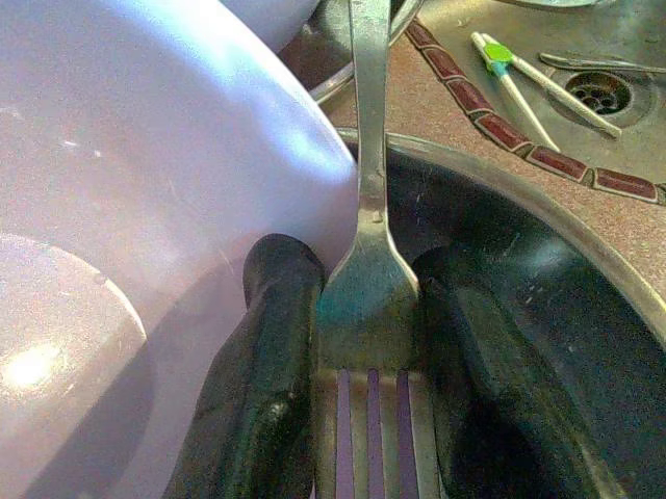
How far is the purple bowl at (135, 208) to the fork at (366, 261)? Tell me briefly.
Close to 6.3 cm.
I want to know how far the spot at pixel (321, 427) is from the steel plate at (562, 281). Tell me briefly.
About 7.0 cm apart.
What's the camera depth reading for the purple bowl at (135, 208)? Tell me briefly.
The purple bowl at (135, 208) sits about 10.8 cm away.
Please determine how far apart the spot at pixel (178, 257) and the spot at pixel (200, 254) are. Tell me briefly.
0.6 cm
